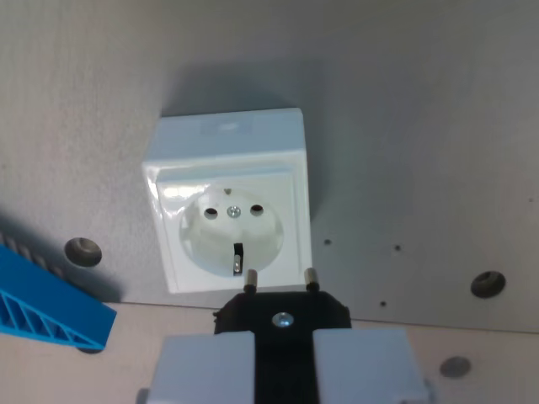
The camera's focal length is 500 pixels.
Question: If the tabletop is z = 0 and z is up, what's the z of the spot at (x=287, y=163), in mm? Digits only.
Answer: 46

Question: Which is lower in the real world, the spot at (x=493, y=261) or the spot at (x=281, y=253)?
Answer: spot at (x=493, y=261)

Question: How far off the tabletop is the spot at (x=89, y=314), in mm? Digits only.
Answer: 19

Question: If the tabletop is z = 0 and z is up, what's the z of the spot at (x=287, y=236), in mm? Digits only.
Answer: 50

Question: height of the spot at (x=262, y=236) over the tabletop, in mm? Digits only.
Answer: 37

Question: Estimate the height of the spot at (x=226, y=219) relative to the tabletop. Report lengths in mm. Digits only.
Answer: 33

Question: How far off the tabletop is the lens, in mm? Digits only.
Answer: 215

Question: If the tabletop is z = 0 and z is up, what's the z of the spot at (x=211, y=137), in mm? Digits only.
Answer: 27

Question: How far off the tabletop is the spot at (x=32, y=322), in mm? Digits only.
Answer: 32

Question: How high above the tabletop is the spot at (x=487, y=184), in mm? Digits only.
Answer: 0

